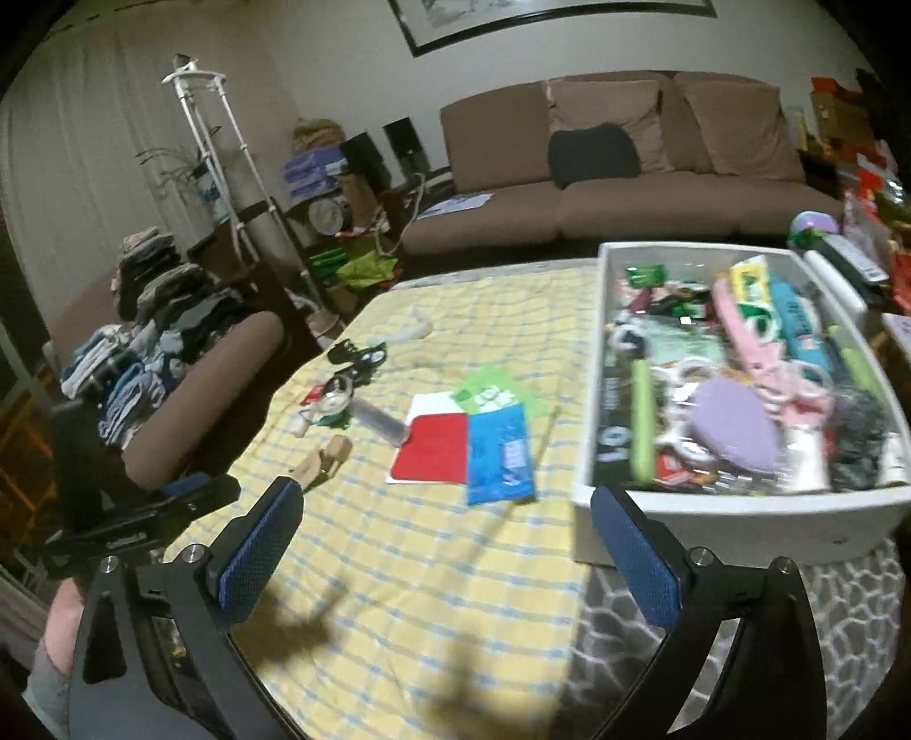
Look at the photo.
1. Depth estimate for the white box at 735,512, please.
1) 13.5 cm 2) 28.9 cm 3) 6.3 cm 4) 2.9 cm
1
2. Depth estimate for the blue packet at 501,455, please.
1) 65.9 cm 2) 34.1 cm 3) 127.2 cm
2
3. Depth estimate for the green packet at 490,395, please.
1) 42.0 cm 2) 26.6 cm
1
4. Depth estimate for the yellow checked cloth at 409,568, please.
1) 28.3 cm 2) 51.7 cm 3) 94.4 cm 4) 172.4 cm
1
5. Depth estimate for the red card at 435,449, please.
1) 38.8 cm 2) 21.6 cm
1
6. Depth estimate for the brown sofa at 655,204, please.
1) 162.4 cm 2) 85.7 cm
2
